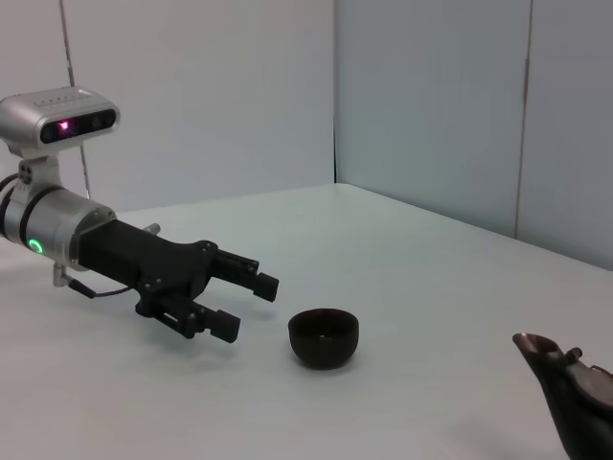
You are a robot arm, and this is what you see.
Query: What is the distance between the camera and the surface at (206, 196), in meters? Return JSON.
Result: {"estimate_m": 0.88}
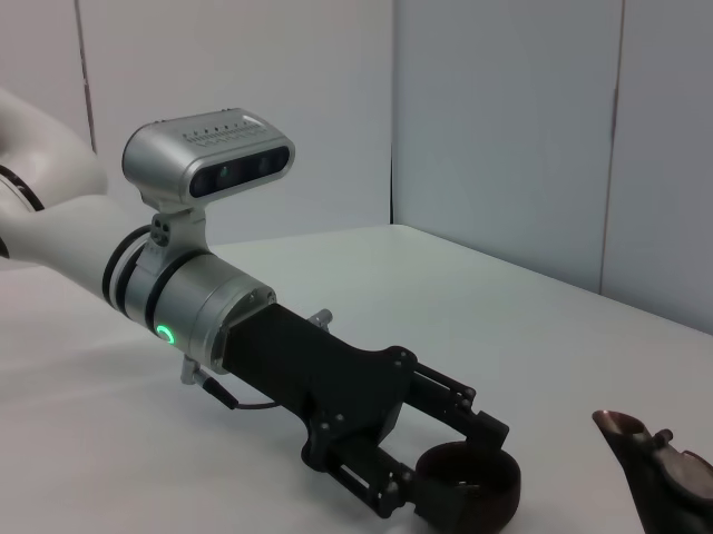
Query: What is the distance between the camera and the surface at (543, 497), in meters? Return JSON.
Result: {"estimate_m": 0.36}
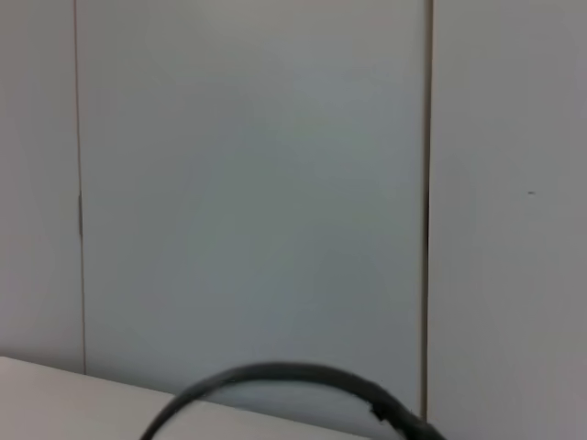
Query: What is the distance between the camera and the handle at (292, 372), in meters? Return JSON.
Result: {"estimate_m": 0.52}
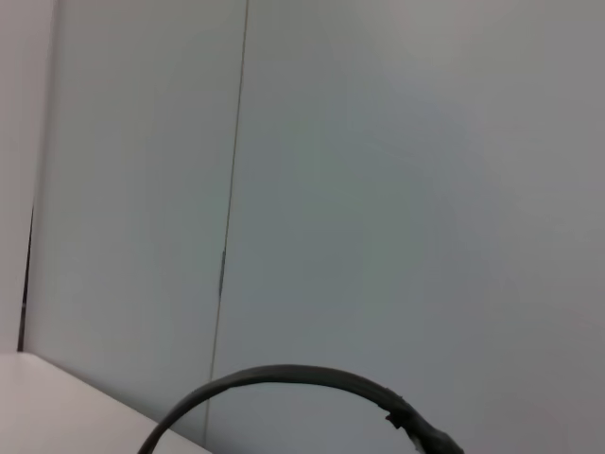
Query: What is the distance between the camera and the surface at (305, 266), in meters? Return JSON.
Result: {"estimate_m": 0.52}
